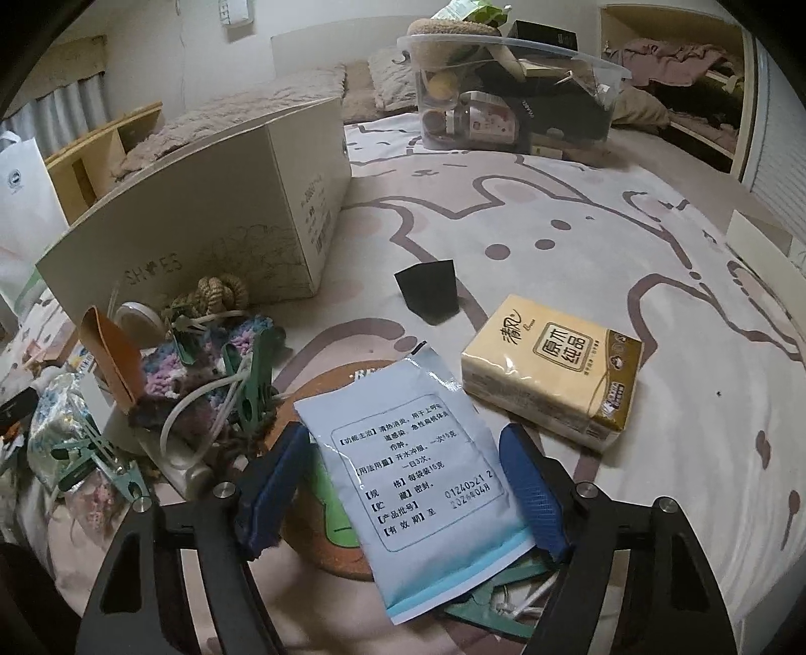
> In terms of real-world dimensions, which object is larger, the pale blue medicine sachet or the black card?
the pale blue medicine sachet
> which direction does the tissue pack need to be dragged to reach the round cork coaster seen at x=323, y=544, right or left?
left
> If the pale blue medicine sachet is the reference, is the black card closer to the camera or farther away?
farther
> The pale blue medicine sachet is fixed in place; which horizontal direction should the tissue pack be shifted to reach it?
left
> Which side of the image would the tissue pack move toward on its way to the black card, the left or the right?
left
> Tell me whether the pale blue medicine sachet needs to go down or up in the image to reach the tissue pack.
up
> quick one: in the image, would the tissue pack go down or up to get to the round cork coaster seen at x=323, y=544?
down
